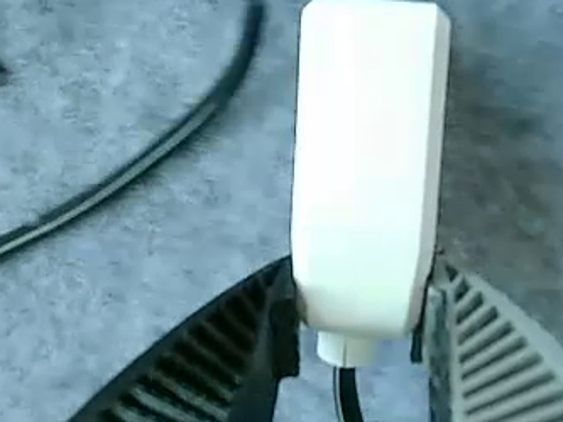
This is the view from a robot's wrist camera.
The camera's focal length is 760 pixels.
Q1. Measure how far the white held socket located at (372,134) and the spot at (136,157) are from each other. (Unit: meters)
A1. About 0.068 m

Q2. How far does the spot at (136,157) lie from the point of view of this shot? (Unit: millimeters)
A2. About 163 mm

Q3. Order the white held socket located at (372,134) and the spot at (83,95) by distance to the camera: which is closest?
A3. The white held socket located at (372,134)

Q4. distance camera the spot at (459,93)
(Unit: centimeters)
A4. About 13.2 cm

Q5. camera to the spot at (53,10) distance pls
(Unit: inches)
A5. About 6.4 in

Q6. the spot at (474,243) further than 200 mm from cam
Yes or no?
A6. No

